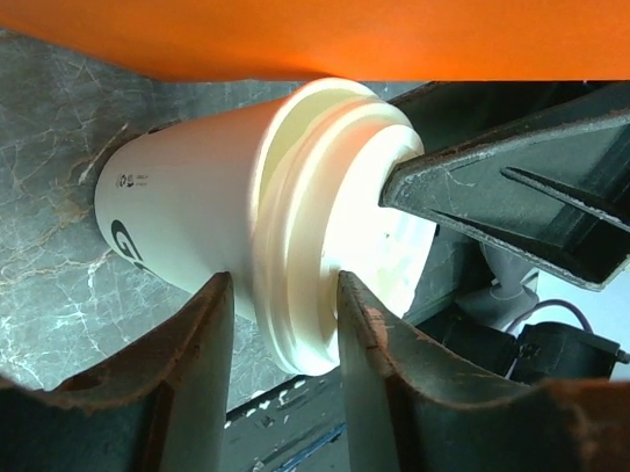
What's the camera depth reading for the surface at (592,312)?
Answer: Estimated at 72.0 centimeters.
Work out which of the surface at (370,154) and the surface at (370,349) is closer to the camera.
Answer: The surface at (370,349), by the look of it.
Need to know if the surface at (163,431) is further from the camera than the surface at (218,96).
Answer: No
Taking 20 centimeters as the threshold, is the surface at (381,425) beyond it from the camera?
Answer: No
